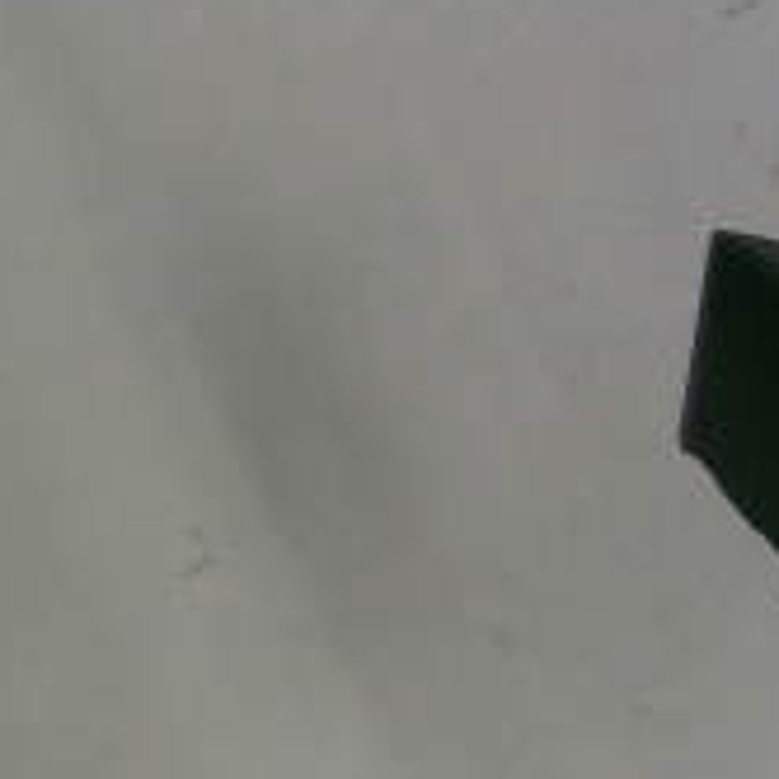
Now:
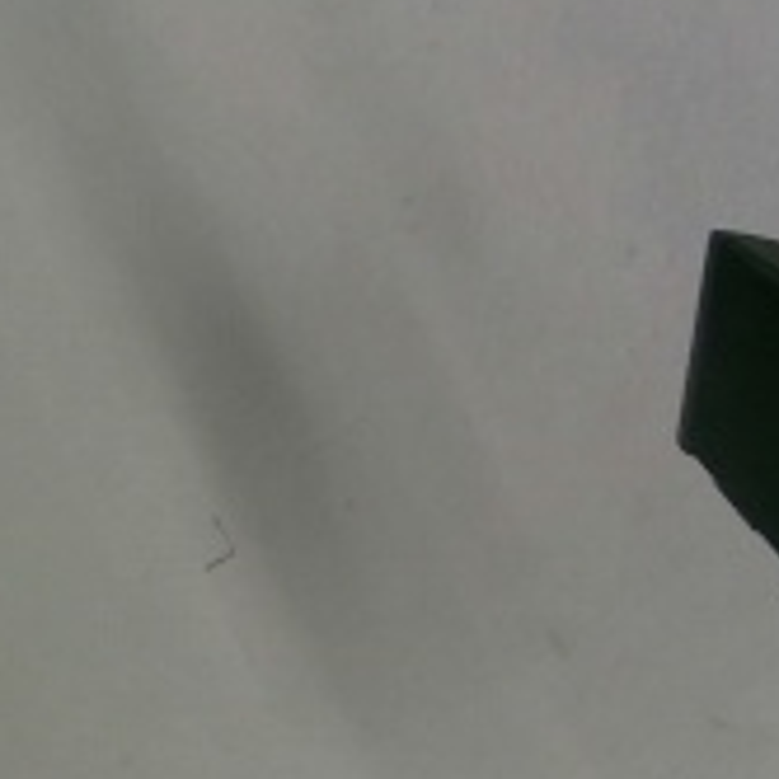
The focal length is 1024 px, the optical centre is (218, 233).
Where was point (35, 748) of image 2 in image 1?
[25, 735]
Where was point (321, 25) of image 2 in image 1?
[291, 83]
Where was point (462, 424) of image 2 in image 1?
[414, 442]
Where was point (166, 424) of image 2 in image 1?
[148, 440]
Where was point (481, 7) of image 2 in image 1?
[434, 68]
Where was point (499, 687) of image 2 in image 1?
[447, 678]
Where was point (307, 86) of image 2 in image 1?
[278, 137]
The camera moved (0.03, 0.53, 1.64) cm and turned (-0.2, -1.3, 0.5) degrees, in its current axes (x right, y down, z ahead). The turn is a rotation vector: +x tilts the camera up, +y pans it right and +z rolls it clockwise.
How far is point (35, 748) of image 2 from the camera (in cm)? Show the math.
Same point in image 1: (25, 735)
Lens distortion: small
Corrected for the turn = (25, 735) rotated by (0.2, 1.3, -0.5) degrees = (54, 730)
Parallax in x = 54 − 35 = 19 px
Pixels from centre = 54 − 218 = -164 px
Depth = (focal length × move right − pixels from centre × move ahead) ÷ parallax = (1024 × 0.03 − (-164) × 1.64) ÷ 19 = (30.72 − (-268.96)) ÷ 19 = 299.68 ÷ 19 = 15.8 cm
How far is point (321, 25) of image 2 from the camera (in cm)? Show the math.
Same point in image 1: (291, 83)
Lens distortion: small
Corrected for the turn = (291, 83) rotated by (0.2, 1.3, -0.5) degrees = (313, 78)
Parallax in y = 78 − 25 = 53 px
Pixels from centre = 78 − 233 = -155 px
Depth = (focal length × move down − pixels from centre × move ahead) ÷ parallax = (1024 × 0.53 − (-155) × 1.64) ÷ 53 = (542.72 − (-254.2)) ÷ 53 = 796.92 ÷ 53 = 15.0 cm
